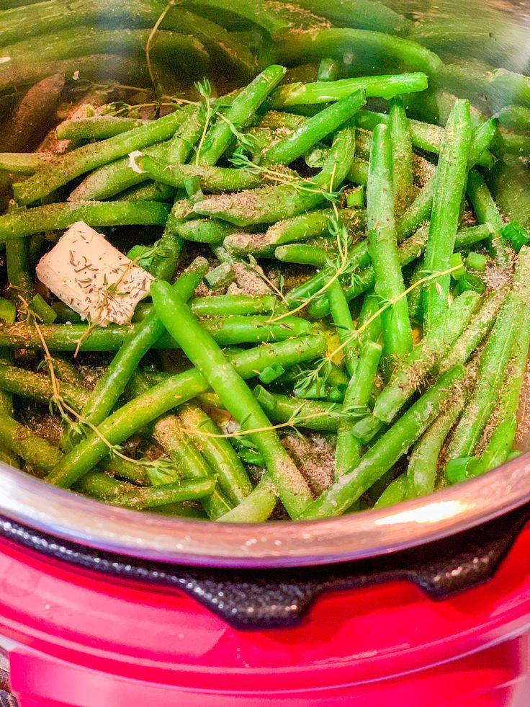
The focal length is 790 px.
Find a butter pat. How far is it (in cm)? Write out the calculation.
Pixel: (93, 276)
Endpoints: (52, 248), (135, 305)
Size in pixels = √((135 − 52)² + (305 − 248)²) = 101 px
True size ≈ 3.7 cm
Depth = focal length × true size / size in pixels = 790 × 3.7 / 101 = 28.9 cm
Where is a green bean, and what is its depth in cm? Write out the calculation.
Pixel: (173, 398)
Endpoints: (50, 476), (317, 336)
Size in pixels = √((317 − 50)² + (476 − 336)²) = 301 px
True size ≈ 10.4 cm
Depth = focal length × true size / size in pixels = 790 × 10.4 / 301 = 27.3 cm
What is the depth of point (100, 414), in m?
0.27
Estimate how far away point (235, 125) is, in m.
0.31
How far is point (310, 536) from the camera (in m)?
0.20
